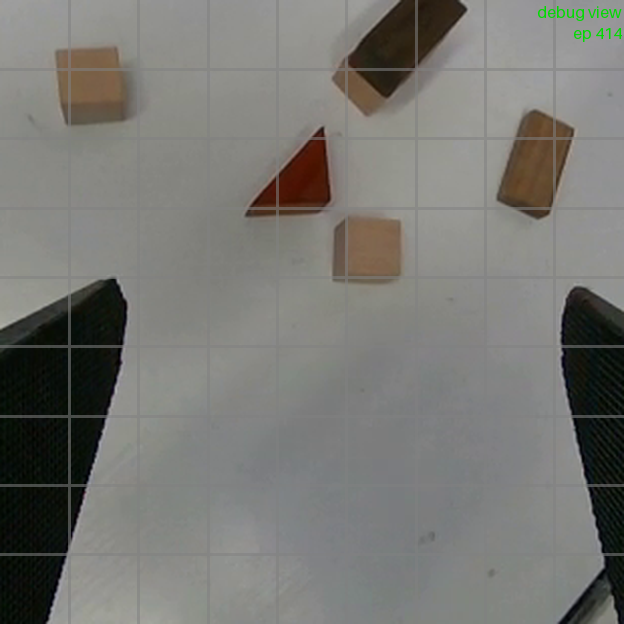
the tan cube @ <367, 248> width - 0.035 meters
